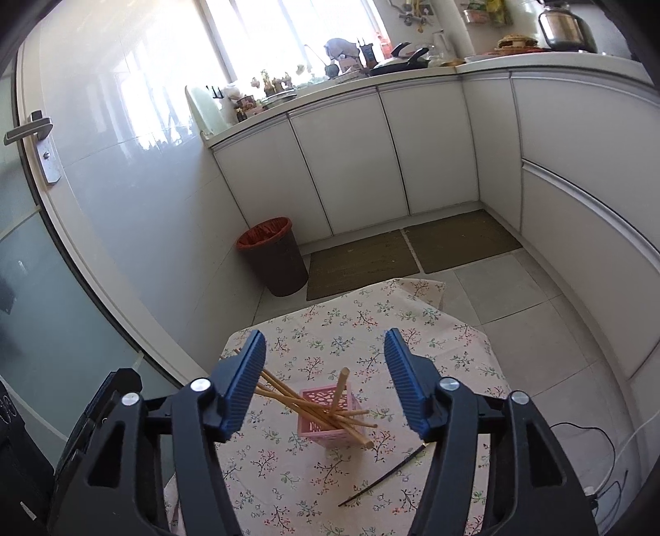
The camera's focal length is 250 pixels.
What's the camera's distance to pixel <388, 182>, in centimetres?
111.1 centimetres

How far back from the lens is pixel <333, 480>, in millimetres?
295 millimetres

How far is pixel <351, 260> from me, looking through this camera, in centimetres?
121.9 centimetres

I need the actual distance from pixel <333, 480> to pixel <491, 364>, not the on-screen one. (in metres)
0.331 metres

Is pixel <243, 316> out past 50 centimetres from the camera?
Yes

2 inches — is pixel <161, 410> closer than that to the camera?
No

